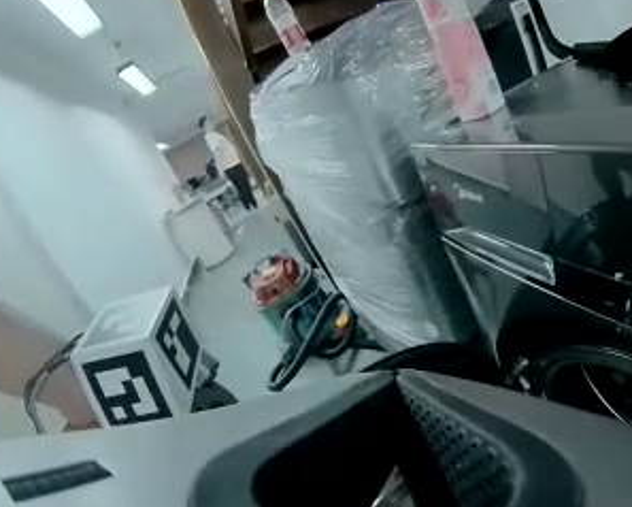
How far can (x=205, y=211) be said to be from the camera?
12.433ft

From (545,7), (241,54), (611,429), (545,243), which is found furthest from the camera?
(241,54)

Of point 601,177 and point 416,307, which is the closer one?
point 601,177

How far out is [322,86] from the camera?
2.031ft

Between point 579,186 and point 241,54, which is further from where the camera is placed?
point 241,54

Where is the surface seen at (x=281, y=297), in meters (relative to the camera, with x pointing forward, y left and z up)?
(1.400, 0.145, -0.184)

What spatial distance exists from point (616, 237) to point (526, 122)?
13.0cm

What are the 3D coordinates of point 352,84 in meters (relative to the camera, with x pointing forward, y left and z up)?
(0.604, -0.061, 0.345)

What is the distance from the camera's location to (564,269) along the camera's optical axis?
206 millimetres

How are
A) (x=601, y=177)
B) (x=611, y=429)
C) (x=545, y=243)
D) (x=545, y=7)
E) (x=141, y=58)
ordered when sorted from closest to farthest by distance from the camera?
(x=611, y=429)
(x=601, y=177)
(x=545, y=243)
(x=545, y=7)
(x=141, y=58)

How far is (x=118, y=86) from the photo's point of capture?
3534 millimetres

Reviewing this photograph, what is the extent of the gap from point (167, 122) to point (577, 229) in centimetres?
531.3

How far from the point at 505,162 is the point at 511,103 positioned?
15.3cm

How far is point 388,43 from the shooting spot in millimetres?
580

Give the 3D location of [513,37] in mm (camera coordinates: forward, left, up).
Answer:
(808, -646, 747)

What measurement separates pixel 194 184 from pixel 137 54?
214.6 centimetres

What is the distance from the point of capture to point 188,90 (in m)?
4.425

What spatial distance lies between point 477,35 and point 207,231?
152.12 inches

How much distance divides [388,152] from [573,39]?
0.751 m

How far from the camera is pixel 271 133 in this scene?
86.7cm

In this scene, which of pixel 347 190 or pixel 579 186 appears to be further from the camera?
pixel 347 190

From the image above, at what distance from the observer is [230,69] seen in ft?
4.325

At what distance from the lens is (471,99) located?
0.982 feet
